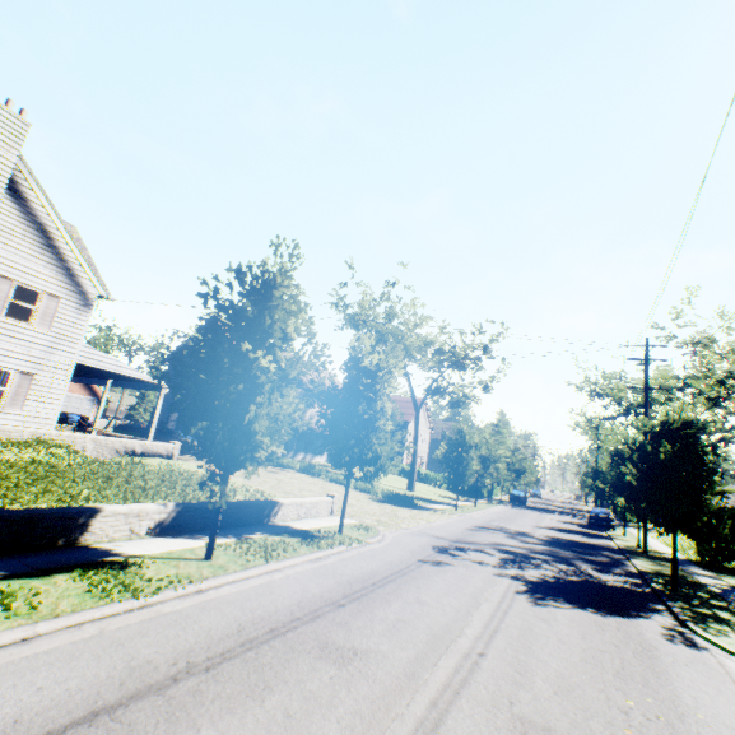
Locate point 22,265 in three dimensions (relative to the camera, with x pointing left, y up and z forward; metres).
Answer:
(14.20, 4.18, 17.08)

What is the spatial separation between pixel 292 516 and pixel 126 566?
829 cm

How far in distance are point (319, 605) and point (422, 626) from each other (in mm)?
1967

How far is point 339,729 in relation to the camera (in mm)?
4413

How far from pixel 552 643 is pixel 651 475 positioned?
29.6 ft

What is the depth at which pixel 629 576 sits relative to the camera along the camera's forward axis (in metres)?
15.4

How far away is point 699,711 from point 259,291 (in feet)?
35.5

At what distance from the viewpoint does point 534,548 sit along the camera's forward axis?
18366 millimetres

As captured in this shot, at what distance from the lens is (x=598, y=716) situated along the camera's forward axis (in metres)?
5.38

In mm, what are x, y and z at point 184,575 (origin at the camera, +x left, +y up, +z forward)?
(3496, -3977, 7898)

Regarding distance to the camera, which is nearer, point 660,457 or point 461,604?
point 461,604

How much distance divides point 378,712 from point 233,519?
9.44 m

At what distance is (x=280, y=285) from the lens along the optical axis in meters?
10.2

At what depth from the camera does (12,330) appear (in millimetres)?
16884

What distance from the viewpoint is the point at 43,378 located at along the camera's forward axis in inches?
707

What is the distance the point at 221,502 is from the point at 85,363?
49.4 feet

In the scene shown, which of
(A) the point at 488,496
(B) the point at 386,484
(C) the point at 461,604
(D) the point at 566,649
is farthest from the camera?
(A) the point at 488,496

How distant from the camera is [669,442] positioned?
1421 centimetres

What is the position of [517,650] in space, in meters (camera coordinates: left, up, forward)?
(-2.63, -4.94, 7.09)

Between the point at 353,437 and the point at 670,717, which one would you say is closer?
the point at 670,717

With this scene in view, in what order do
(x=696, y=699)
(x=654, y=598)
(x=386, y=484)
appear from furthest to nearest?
(x=386, y=484) → (x=654, y=598) → (x=696, y=699)

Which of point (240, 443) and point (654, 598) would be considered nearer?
point (240, 443)

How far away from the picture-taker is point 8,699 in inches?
164
